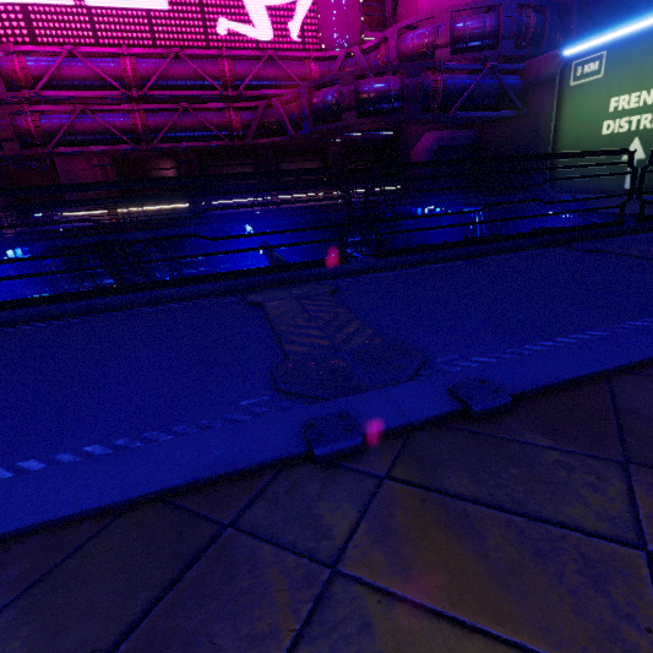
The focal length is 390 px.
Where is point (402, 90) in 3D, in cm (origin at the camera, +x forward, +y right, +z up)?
(1744, 345, 1052)

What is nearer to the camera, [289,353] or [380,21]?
[289,353]

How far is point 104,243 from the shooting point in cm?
1519

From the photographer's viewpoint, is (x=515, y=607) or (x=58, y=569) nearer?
(x=515, y=607)

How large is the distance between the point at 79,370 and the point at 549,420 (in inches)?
131

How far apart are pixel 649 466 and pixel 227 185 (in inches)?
1142

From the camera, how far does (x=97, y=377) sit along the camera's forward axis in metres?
3.06

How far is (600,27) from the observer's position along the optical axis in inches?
675

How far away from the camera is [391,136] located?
94.4 ft

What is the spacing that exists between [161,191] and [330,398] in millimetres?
28007

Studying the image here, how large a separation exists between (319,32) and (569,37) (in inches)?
557

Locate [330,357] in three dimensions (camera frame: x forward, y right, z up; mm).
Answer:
(2936, 39, -232)

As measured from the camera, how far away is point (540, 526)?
1292 millimetres

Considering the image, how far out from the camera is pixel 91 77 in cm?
2156

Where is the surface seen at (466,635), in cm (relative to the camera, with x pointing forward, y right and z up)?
(101, 38, -83)

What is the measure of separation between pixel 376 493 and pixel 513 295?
10.6ft

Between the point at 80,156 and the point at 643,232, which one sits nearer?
the point at 643,232

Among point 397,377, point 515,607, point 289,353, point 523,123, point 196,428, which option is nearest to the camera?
point 515,607

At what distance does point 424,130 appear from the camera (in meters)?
25.9

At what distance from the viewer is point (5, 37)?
21.3 m

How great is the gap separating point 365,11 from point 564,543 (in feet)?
111

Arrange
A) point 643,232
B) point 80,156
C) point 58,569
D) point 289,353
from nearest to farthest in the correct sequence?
point 58,569 < point 289,353 < point 643,232 < point 80,156

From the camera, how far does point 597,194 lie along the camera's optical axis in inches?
609
